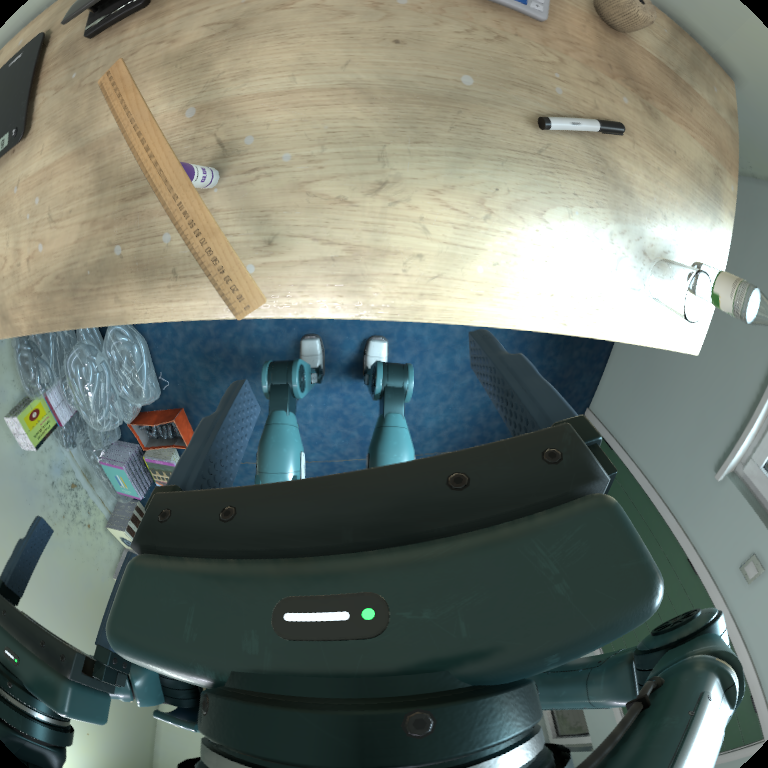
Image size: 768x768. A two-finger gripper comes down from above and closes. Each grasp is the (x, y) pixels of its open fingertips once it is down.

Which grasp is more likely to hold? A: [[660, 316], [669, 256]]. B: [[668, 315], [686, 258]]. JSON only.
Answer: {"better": "B", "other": "slips"}

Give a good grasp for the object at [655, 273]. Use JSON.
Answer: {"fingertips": [[667, 314], [684, 258]]}

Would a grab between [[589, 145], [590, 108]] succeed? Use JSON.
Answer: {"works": true}

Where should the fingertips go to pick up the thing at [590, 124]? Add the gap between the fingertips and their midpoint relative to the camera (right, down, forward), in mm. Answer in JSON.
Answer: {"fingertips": [[579, 112], [585, 139]], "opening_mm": 37, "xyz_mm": [242, -315, 238]}

